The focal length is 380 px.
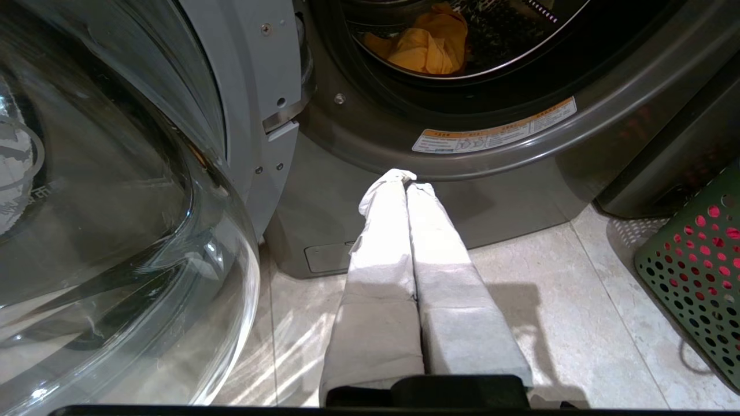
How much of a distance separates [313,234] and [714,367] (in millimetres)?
773

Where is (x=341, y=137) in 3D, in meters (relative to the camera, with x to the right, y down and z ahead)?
(-0.033, -0.093, 0.458)

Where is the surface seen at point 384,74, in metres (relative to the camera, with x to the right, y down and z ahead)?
(0.019, -0.175, 0.470)

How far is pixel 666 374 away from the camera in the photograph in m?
0.681

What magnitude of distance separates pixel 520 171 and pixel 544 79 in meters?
0.136

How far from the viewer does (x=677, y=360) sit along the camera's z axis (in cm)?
69.3

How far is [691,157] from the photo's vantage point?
672 mm

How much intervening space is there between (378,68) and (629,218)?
713 millimetres

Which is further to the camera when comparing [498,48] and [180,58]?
[498,48]

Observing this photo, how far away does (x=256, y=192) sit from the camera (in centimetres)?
34.8

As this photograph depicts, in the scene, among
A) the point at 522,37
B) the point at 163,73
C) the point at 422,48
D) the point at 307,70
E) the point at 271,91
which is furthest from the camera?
the point at 522,37

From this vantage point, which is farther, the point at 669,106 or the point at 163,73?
the point at 669,106

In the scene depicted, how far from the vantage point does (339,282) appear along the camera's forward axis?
30.02 inches

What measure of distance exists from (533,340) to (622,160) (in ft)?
1.186

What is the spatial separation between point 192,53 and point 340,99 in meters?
0.219

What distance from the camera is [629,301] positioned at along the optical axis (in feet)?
2.470

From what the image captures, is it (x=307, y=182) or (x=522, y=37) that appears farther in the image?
(x=522, y=37)

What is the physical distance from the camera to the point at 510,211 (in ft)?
2.258

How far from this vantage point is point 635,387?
667 millimetres

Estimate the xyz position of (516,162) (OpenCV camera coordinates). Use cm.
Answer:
(21.8, -7.7, 55.5)

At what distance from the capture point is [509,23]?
71.6 centimetres

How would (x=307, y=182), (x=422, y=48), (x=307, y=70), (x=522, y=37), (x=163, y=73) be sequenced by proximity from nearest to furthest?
(x=163, y=73) → (x=307, y=70) → (x=307, y=182) → (x=422, y=48) → (x=522, y=37)

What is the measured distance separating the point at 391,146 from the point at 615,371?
593 millimetres
